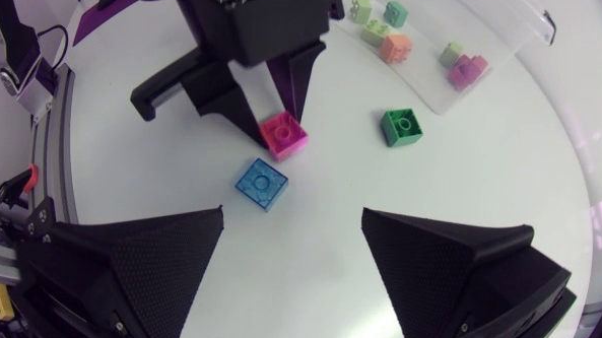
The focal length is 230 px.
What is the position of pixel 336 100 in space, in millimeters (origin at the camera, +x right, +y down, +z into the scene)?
(38, -71, 234)

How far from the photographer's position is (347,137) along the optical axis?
0.722 feet

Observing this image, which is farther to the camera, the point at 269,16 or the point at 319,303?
the point at 319,303

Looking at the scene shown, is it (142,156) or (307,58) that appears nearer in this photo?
(307,58)

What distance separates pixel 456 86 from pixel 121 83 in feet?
1.375

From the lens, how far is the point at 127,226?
2.04 inches

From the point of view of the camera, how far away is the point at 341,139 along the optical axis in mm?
219

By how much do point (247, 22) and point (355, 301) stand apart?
204 mm

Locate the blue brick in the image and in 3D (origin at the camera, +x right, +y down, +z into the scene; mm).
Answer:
(261, 183), at (-32, 12, 183)

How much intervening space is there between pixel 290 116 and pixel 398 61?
0.521ft

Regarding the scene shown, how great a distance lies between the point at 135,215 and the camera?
0.181 m

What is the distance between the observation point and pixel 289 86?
0.165 meters

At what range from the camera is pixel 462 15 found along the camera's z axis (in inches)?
8.82

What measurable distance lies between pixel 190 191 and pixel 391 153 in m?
0.195

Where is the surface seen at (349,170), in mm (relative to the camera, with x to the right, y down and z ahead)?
(45, 1, 209)

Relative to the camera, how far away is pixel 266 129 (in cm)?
19.5

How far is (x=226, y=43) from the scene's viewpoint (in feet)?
0.265
